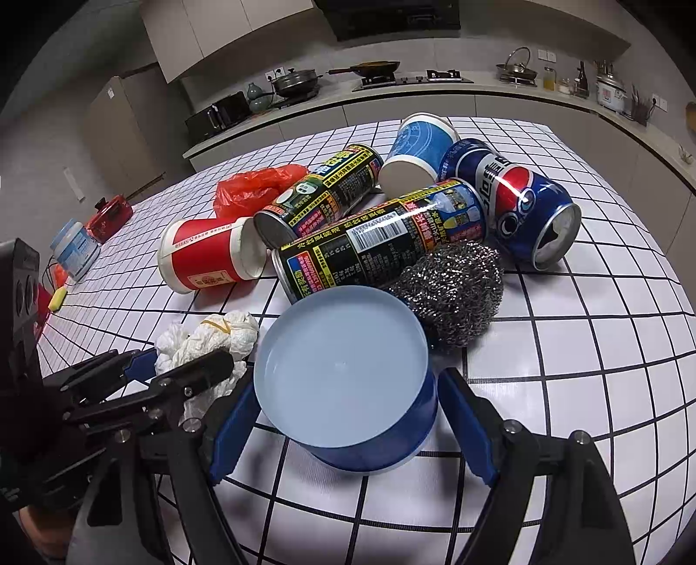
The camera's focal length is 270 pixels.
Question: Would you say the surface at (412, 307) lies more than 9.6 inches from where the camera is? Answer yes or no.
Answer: no

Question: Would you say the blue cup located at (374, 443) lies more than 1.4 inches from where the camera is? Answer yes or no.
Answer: yes

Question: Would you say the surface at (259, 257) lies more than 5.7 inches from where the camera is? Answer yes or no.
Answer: yes

